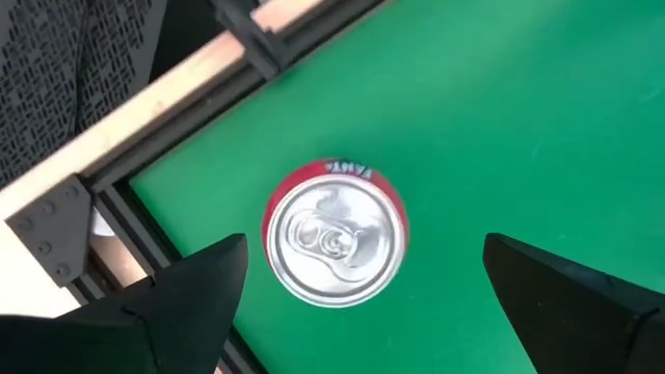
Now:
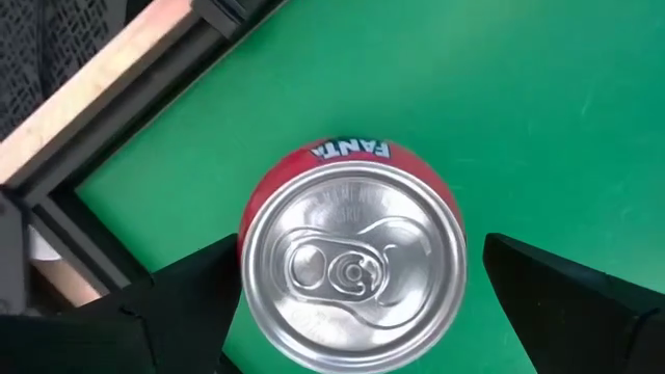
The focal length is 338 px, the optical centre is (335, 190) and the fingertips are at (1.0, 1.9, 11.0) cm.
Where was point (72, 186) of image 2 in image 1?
[128, 179]
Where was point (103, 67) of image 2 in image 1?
[167, 88]
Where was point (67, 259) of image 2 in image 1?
[119, 236]
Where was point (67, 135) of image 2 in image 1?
[133, 141]
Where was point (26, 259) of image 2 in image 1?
[88, 233]
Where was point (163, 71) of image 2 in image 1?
[215, 98]
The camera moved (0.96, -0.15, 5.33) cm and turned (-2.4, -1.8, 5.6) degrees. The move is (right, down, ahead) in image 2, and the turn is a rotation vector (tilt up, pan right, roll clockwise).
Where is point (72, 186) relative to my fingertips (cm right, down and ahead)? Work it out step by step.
Match in image 1: (128, 179)
Lens distortion: small
With the camera's turn undone = (128, 179) rotated by (2.4, 1.8, -5.6) degrees = (141, 185)
Shift in x = 141 - 72 = 69 px
Pixels from centre = 141 - 335 = -194 px
Depth = (focal length * move right - pixels from centre * move ahead) / shift = (338 * 0.96 - (-194) * 5.33) / 69 = (324.48 - (-1034.02)) / 69 = 1358.5 / 69 = 19.7 cm
Right of the camera: about -15.6 cm
Down from the camera: about -0.2 cm
From the fingertips = (right, down, depth) - fingertips = (-15.6, -0.2, 19.7) - (1.0, 1.9, 11.0) = (-16.6, -2.1, 8.7) cm
Between the fingers? no
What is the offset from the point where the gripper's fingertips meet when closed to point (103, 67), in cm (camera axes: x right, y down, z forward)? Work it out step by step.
Match in image 1: (167, 88)
Lens distortion: small
With the camera's turn undone = (167, 88) rotated by (2.4, 1.8, -5.6) degrees = (168, 91)
Shift in x = 168 - 103 = 65 px
Pixels from centre = 168 - 335 = -167 px
Depth = (focal length * move right - pixels from centre * move ahead) / shift = (338 * 0.96 - (-167) * 5.33) / 65 = (324.48 - (-890.11)) / 65 = 1214.59 / 65 = 18.7 cm
Right of the camera: about -13.1 cm
Down from the camera: about -6.9 cm
From the fingertips = (right, down, depth) - fingertips = (-13.1, -6.9, 18.7) - (1.0, 1.9, 11.0) = (-14.1, -8.8, 7.7) cm
Between the fingers? no
